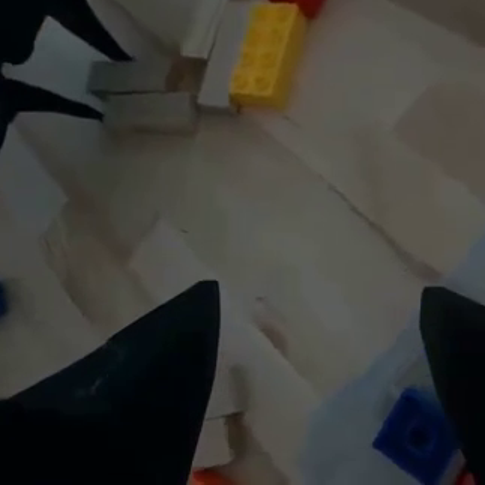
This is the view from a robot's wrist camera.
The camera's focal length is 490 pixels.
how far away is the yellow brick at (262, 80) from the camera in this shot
12.0 in

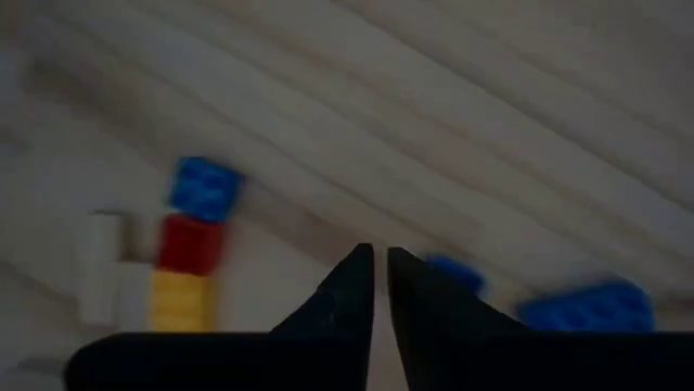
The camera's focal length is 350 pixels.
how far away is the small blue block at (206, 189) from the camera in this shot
8.2 in

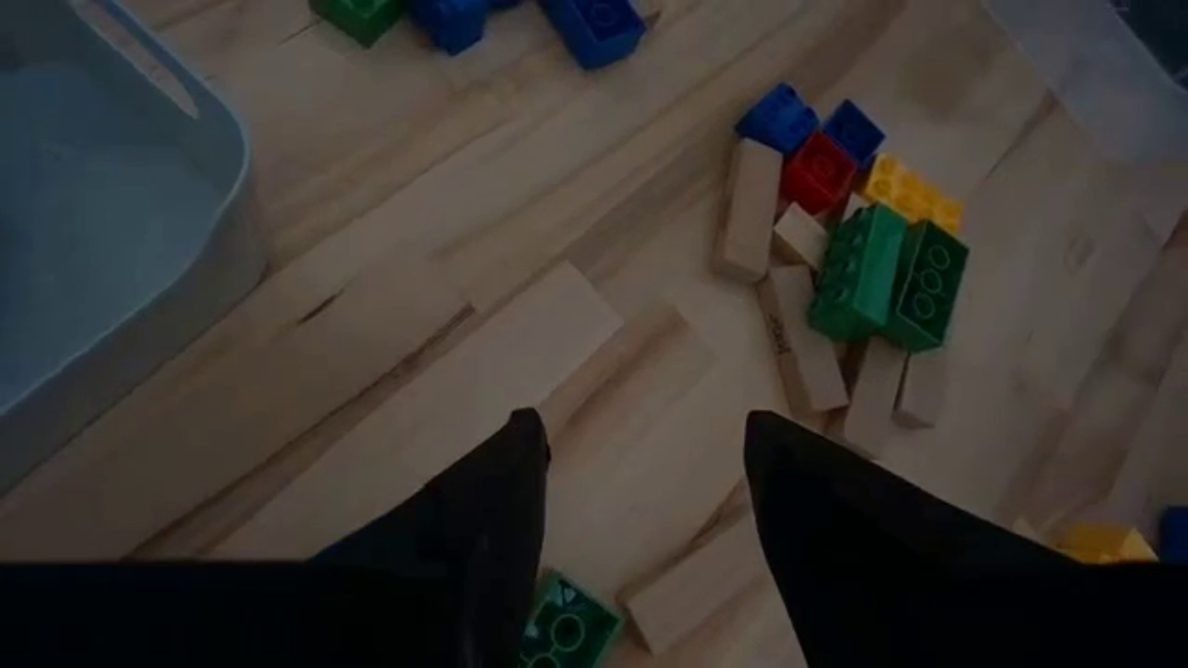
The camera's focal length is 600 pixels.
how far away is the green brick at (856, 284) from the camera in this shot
11.0 in

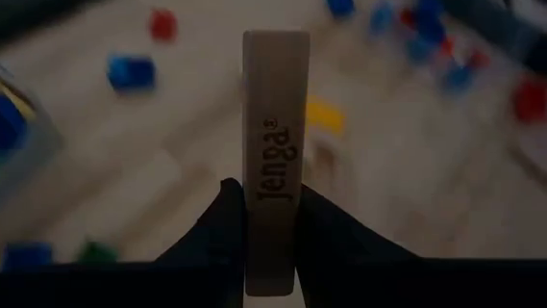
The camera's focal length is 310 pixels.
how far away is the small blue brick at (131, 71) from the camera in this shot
14.8 in

